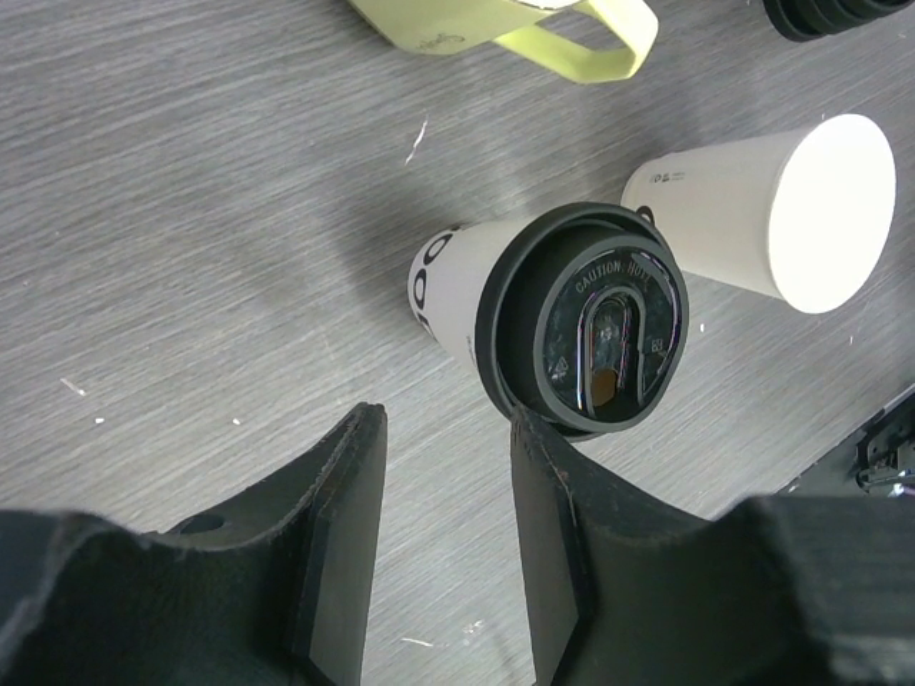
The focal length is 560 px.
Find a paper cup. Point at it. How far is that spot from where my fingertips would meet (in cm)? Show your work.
Where the fingertips would meet: pixel (446, 415), depth ≈ 14.9 cm
Paper cup: pixel (782, 215), depth ≈ 23.4 cm
Forward = object depth - fingertip depth = 23.4 - 14.9 = 8.5 cm
Right of the fingertips ≈ 14.0 cm
Down from the fingertips ≈ -7.3 cm
Total distance = √(forward² + right² + down²) = √(8.5² + 14.0² + (-7.3)²) = 17.9 cm
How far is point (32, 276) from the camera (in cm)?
21.7
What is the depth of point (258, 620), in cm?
5.7
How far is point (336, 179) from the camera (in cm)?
25.9
